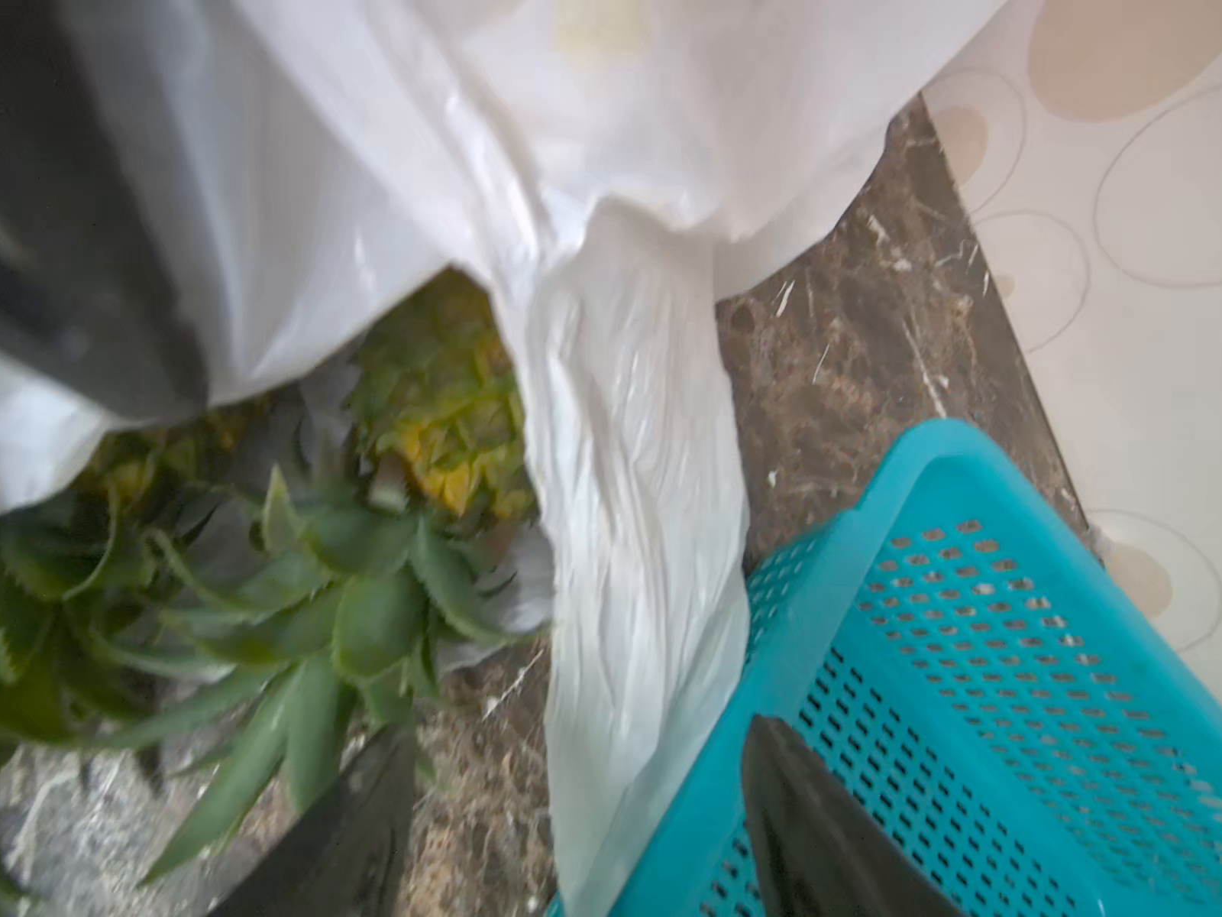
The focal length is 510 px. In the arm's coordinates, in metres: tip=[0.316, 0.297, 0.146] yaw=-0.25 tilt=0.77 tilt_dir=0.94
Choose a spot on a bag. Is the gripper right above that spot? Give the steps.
Bag: at (629, 477)
Spot straight below the gripper: (480, 659)
Error right in the image ≈ 0.018 m
Error up in the image ≈ 0.053 m
Image right, in the arm's axes = (cos(yaw), sin(yaw)) = (cos(-0.25), sin(-0.25)) = (0.969, -0.247)
Image up, in the arm's axes = (-sin(yaw), cos(yaw)) = (0.247, 0.969)
Move = error right × image right + error up × image up = 0.018 × (0.969, -0.247) + 0.053 × (0.247, 0.969) = (0.031, 0.047) m
Goal = tip + move = (0.316, 0.297) + (0.031, 0.047) = (0.347, 0.344) m
Distance to move = √(0.031² + 0.047²) = 0.056 m
Lined up (within 0.02 m)? 0.056 ≥ 0.02, so no
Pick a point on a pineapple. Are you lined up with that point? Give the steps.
Pineapple: at (445, 413)
Spot straight below the gripper: (480, 659)
Error right in the image ≈ -0.026 m
Error up in the image ≈ 0.072 m
Image right, in the arm's axes = (cos(yaw), sin(yaw)) = (cos(-0.25), sin(-0.25)) = (0.969, -0.247)
Image up, in the arm's axes = (-sin(yaw), cos(yaw)) = (0.247, 0.969)
Move = error right × image right + error up × image up = -0.026 × (0.969, -0.247) + 0.072 × (0.247, 0.969) = (-0.007, 0.076) m
Goal = tip + move = (0.316, 0.297) + (-0.007, 0.076) = (0.309, 0.373) m
Distance to move = √((-0.007)² + 0.076²) = 0.076 m
Lined up (within 0.02 m)? 0.076 ≥ 0.02, so no
